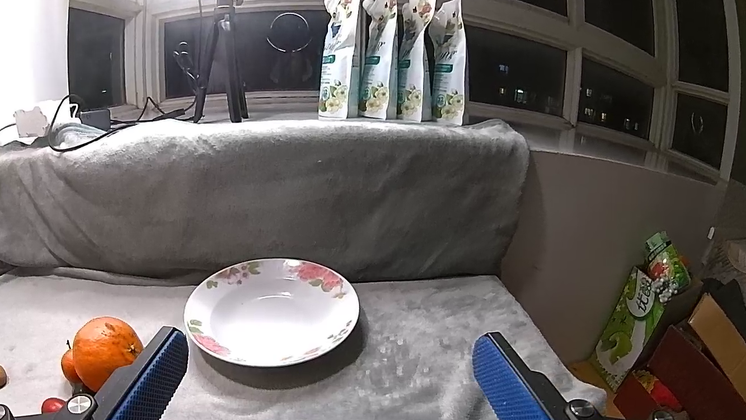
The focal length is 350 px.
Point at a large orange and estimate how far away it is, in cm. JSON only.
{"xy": [106, 344], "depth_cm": 23.6}
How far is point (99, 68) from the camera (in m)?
0.806
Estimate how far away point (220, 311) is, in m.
0.358
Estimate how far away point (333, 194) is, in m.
0.388
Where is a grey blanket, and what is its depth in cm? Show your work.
Pixel: (370, 200)
Endpoints: (253, 122), (253, 258)
Size in pixels = 258 - 122 = 136 px
Real size ≈ 16.1 cm
Distance = focal length × real size / size in pixels = 350 × 16.1 / 136 = 41.4 cm
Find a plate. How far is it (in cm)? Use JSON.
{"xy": [277, 311], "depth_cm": 37.4}
